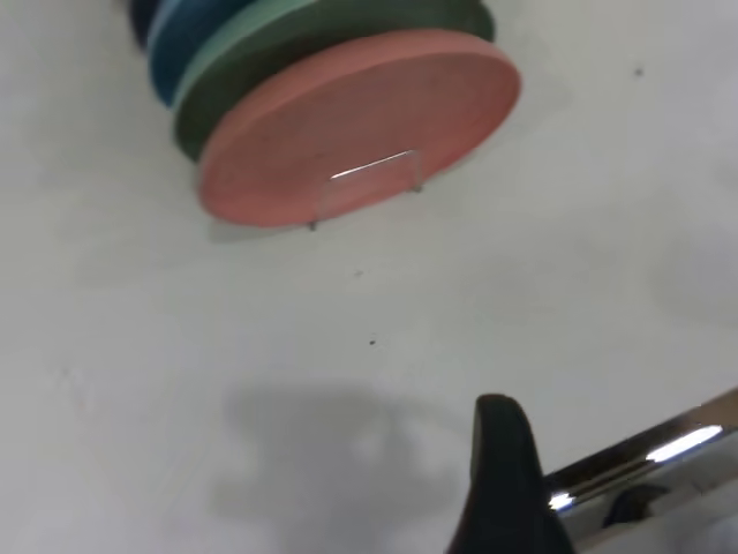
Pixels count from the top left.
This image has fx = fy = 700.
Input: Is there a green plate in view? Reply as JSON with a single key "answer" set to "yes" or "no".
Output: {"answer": "yes"}
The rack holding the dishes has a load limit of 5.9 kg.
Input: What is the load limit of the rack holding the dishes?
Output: The rack's load limit is 5.9 kg.
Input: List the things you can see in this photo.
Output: There are several coloured plates standing in a wire rack on a pale surface, a dark gripper finger, and part of a shiny metallic object at the lower right.
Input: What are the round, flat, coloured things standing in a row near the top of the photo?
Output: Plates in a rack
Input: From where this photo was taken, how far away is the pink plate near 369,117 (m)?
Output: 0.385 m
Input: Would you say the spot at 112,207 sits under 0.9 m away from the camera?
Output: yes
